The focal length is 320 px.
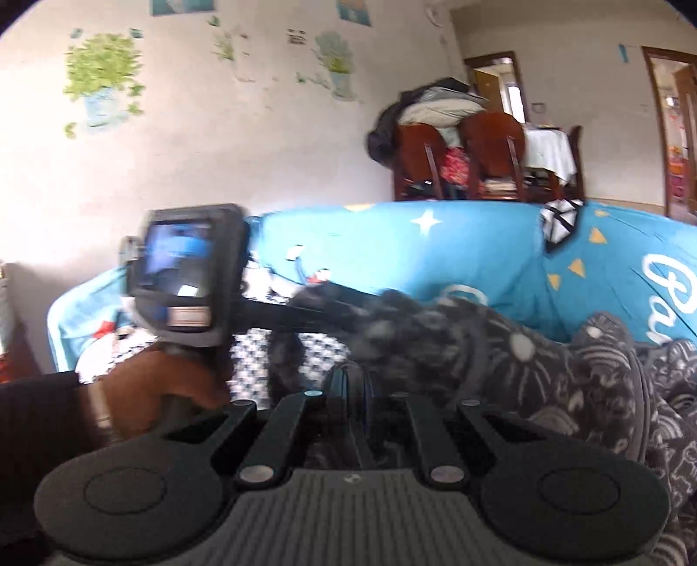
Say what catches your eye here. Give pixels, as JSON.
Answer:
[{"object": "garment", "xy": [545, 362]}]

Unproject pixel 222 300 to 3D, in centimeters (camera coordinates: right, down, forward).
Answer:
(-7.8, -0.1, 18.5)

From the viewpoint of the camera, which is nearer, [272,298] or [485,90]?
[272,298]

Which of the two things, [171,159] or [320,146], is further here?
[320,146]

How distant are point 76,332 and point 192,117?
93.2cm

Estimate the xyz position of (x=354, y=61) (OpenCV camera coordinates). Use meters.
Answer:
(0.018, -1.426, 1.532)

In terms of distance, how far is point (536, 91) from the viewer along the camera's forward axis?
2829 mm

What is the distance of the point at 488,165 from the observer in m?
1.430

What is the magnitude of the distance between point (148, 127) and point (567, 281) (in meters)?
1.315

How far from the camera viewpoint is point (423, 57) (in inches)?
78.70

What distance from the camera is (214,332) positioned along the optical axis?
18.2 centimetres

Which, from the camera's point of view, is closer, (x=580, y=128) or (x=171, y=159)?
(x=171, y=159)

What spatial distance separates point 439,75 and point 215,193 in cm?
221.8

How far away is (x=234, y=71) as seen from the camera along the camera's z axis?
1.077 meters

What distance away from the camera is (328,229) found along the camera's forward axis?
0.652m

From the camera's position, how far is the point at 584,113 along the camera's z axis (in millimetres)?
2518

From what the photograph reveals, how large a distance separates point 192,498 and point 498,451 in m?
0.063

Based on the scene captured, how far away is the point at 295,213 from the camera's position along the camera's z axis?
73.2 centimetres
